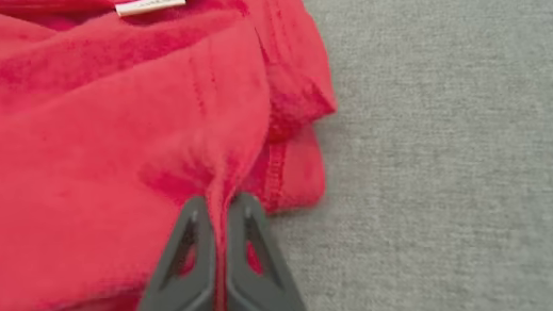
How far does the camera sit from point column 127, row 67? It's roughly 6.4 inches from the lens.
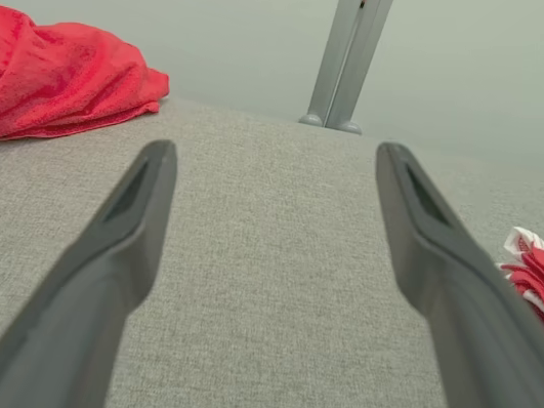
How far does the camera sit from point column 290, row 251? It's roughly 12.2 inches from the lens.
